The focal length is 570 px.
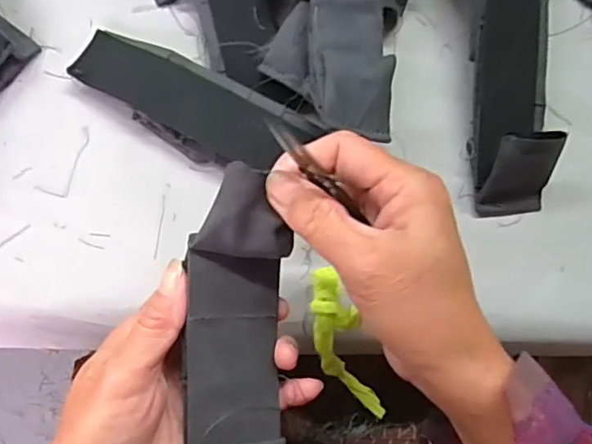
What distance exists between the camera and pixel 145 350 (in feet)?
0.810

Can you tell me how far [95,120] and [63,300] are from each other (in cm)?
11.7

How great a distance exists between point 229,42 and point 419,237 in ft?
0.695

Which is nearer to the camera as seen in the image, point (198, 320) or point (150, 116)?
point (198, 320)

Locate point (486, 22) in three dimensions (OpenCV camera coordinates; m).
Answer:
(0.118, -0.121, 0.380)

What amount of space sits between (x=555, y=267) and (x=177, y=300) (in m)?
0.245

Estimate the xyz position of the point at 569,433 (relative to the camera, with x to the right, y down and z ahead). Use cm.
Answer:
(11.3, 8.9, 23.1)

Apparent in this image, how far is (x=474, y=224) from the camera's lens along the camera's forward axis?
0.377 meters

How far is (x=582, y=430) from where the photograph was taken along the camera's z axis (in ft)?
0.765

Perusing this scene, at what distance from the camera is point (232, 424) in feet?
0.849

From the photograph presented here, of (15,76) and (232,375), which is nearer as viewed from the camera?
(232,375)

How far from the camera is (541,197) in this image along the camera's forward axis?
0.390 m

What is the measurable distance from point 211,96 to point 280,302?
15.2 centimetres

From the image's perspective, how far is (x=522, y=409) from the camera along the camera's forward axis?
22.4cm

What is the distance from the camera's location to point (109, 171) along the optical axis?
1.188ft

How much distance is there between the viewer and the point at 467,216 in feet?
1.247

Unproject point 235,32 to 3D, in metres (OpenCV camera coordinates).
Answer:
(-0.040, -0.118, 0.382)

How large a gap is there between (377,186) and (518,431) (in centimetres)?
11.5

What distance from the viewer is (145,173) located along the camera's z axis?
0.364 m

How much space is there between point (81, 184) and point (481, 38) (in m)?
0.268

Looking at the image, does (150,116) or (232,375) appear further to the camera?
(150,116)
